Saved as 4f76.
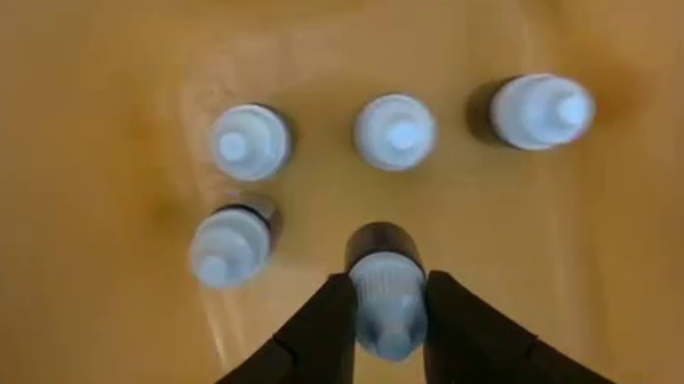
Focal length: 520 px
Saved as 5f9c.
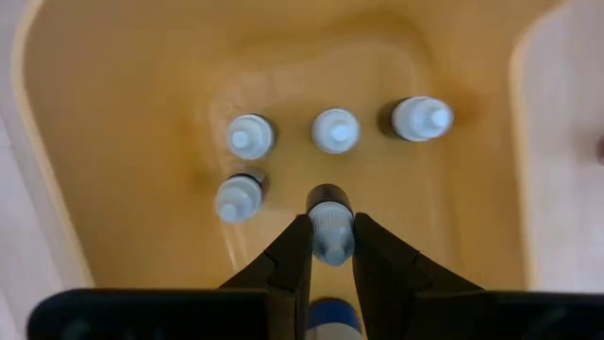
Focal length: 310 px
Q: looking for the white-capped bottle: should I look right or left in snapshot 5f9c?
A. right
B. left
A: A
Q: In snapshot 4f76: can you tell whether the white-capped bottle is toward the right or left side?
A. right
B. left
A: A
